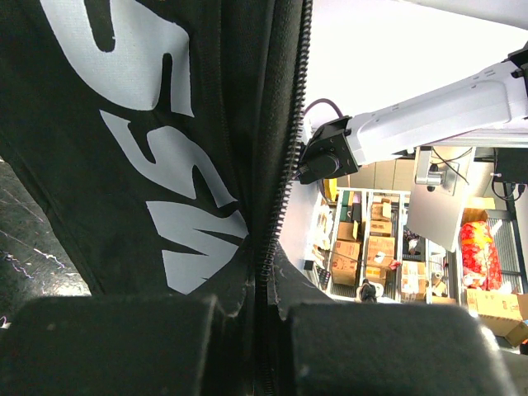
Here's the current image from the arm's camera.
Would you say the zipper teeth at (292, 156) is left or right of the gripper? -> right
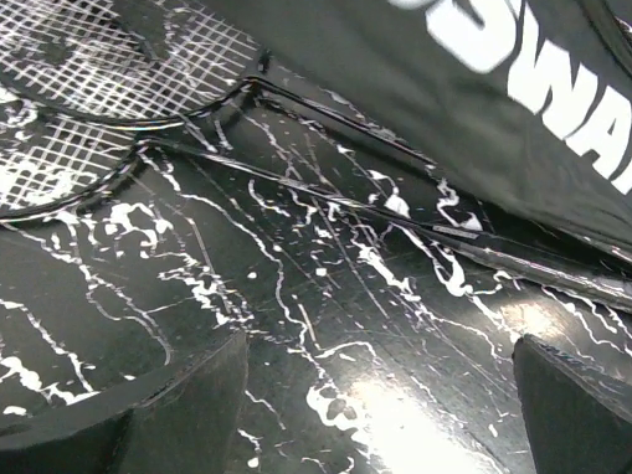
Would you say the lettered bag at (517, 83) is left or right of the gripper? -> right
